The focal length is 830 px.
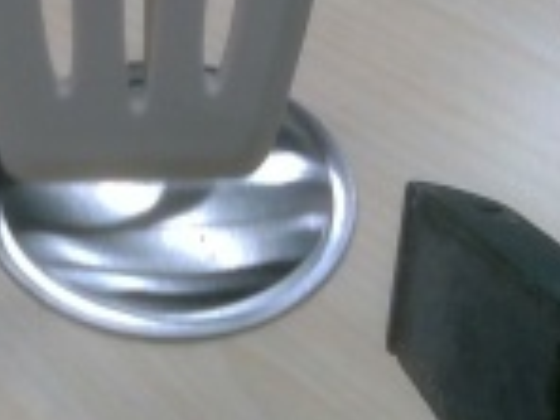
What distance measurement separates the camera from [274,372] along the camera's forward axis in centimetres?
28.0

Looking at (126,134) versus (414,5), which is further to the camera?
(414,5)

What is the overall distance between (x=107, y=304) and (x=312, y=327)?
0.071 metres

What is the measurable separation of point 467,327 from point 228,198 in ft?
0.749

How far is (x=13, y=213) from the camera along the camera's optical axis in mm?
298

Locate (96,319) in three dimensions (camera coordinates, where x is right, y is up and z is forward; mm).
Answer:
(-63, -38, 277)

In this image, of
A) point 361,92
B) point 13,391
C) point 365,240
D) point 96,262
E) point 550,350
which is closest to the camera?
point 550,350

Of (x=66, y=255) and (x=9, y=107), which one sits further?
(x=66, y=255)

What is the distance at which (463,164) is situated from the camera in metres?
0.359

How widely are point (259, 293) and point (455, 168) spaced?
0.109 metres

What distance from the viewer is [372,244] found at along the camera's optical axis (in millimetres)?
322

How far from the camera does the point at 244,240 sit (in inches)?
12.08

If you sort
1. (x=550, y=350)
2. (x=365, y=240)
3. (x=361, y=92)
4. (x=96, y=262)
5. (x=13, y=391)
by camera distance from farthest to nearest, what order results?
(x=361, y=92) → (x=365, y=240) → (x=96, y=262) → (x=13, y=391) → (x=550, y=350)

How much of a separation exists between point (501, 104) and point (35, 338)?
230mm

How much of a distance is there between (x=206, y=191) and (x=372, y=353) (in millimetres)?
85

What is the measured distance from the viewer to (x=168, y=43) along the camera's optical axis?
0.563 ft

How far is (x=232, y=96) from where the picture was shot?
0.180 meters

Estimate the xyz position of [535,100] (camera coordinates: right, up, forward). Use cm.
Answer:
(10.9, 4.9, 39.4)

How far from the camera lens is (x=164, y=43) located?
0.171 metres

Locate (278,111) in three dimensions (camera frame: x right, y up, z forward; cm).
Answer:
(-0.1, 2.2, 18.5)

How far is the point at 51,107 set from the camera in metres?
0.171

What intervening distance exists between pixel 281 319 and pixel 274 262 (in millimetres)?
22

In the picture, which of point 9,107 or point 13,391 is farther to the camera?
point 13,391
